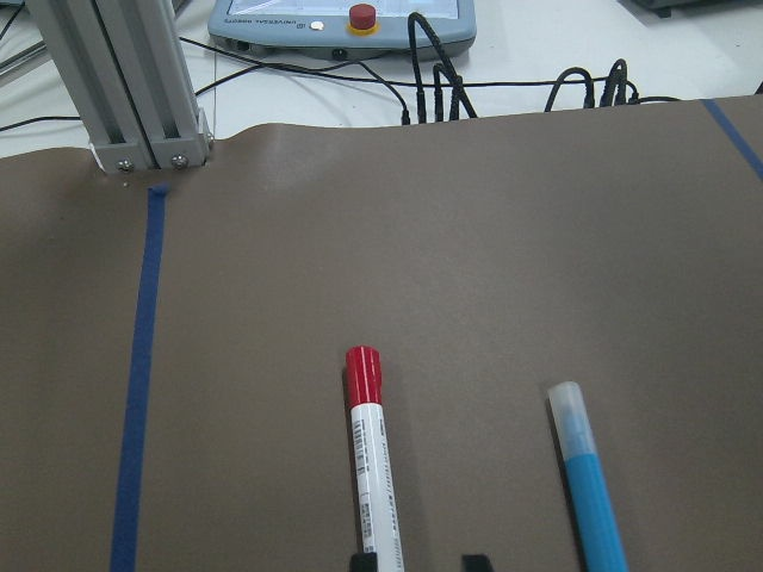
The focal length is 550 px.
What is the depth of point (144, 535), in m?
0.23
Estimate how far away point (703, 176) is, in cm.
37.3
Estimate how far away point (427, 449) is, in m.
0.26
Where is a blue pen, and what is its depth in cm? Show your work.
Pixel: (602, 547)
Opposite edges: (568, 483), (602, 475)
Size in the image = sqrt((602 - 568)^2 + (483 - 475)^2) = 35 px
Physical size ≈ 1.5 cm
Depth = focal length * physical size / size in the image = 550 * 1.5 / 35 = 23.6 cm
